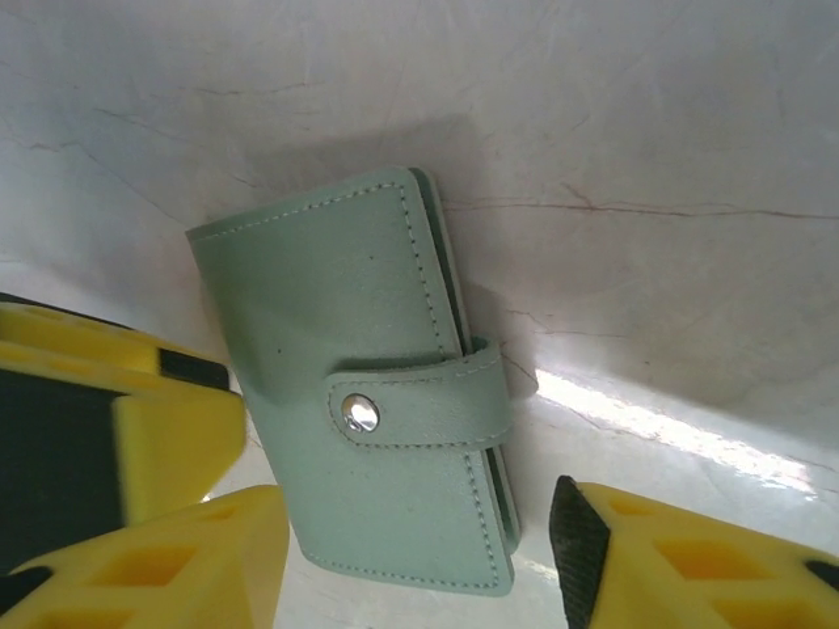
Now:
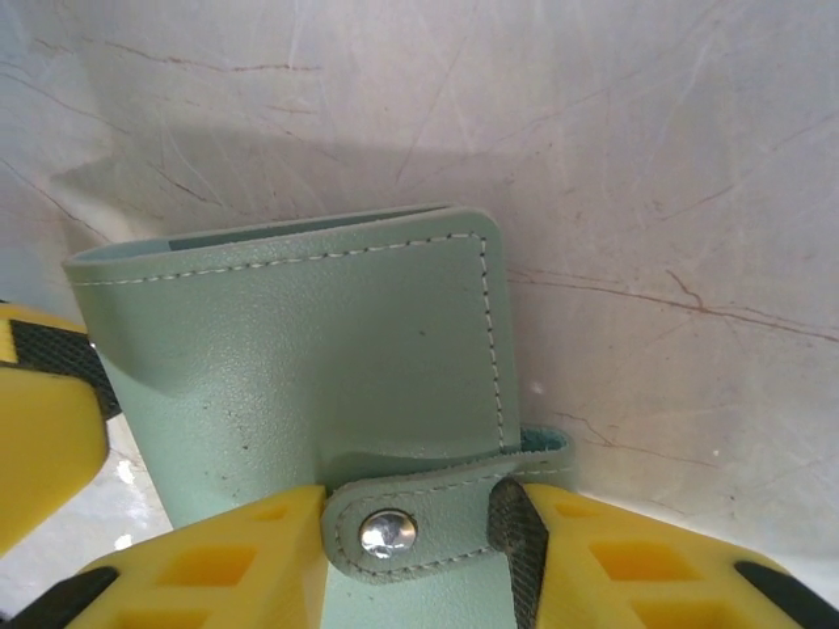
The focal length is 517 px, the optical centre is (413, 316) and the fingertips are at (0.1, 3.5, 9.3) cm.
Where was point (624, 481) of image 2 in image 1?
[566, 361]
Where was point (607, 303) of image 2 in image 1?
[527, 214]
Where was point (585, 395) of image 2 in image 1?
[525, 292]
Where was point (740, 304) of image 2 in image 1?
[615, 199]
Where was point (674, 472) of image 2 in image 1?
[600, 347]
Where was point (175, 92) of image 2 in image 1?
[235, 114]
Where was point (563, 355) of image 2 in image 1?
[505, 261]
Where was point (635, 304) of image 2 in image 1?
[545, 212]
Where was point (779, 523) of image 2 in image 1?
[686, 378]
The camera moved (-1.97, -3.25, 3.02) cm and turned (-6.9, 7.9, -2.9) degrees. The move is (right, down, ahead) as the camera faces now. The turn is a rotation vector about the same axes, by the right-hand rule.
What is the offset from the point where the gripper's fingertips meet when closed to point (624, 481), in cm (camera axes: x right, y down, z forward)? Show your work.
Same point in image 1: (566, 361)
Lens distortion: small
Without the rotation = (566, 361) rotated by (6.9, -7.9, 2.9) degrees = (490, 304)
Parallax in y = 304 - 481 = -177 px
Pixels from centre = 304 - 316 = -12 px
Depth = (focal length * move down - pixels from centre * move ahead) / parallax = (517 * (-3.25) - (-12) * 3.02) / (-177) = (-1680.25 - (-36.24)) / (-177) = -1644.01 / (-177) = 9.3 cm
Right of the camera = (x - centre x) * depth / focal length = (624 - 413) * 9.3 / 517 = 3.8 cm
Down from the camera = (y - centre y) * depth / focal length = (481 - 316) * 9.3 / 517 = 3.0 cm
From the fingertips = (right, down, depth) - fingertips = (3.8, 3.0, 9.3) - (0.1, 3.5, 9.3) = (3.7, -0.5, 0.0) cm
Between the fingers? maybe
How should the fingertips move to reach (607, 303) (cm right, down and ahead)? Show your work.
Same point in image 1: (527, 214)
Lens distortion: small
Without the rotation = (527, 214) rotated by (6.9, -7.9, 2.9) degrees = (463, 155)
Parallax in y = 155 - 303 = -148 px
Pixels from centre = 155 - 316 = -161 px
Depth = (focal length * move down - pixels from centre * move ahead) / parallax = (517 * (-3.25) - (-161) * 3.02) / (-148) = (-1680.25 - (-486.22)) / (-148) = -1194.03 / (-148) = 8.1 cm
Right of the camera = (x - centre x) * depth / focal length = (607 - 413) * 8.1 / 517 = 3.0 cm
Down from the camera = (y - centre y) * depth / focal length = (303 - 316) * 8.1 / 517 = -0.2 cm
From the fingertips = (right, down, depth) - fingertips = (3.0, -0.2, 8.1) - (0.1, 3.5, 9.3) = (2.9, -3.7, -1.2) cm
Between the fingers? no
